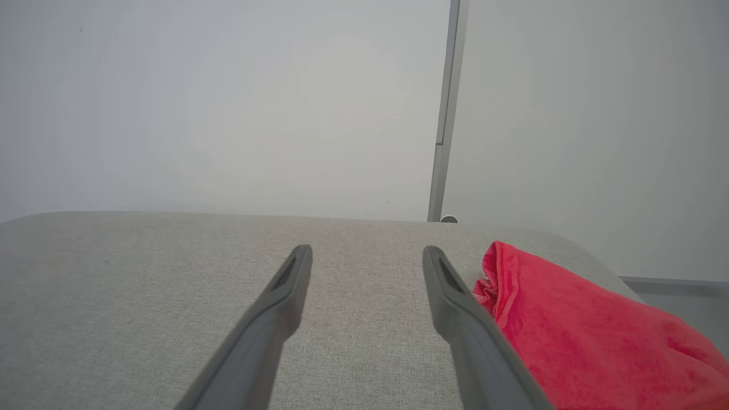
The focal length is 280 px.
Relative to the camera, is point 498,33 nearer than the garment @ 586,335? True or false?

false

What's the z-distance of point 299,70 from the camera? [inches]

around 22.2 in

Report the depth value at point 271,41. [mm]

around 543 mm

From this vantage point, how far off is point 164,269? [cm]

around 32.9 cm

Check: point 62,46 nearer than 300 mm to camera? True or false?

false

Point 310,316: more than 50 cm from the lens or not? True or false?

false

